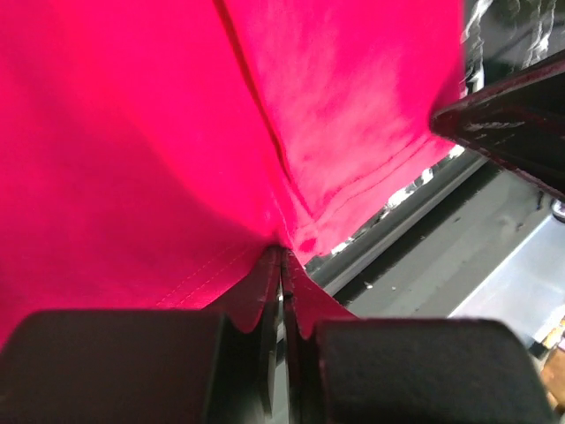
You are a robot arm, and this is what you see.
The crimson cloth located at (183, 136) — how far ahead of the fingertips along the approach axis? Measure in cm. A rough figure will do.
1
The crimson cloth located at (183, 136) on the left side of the tool? Return a boolean.
True
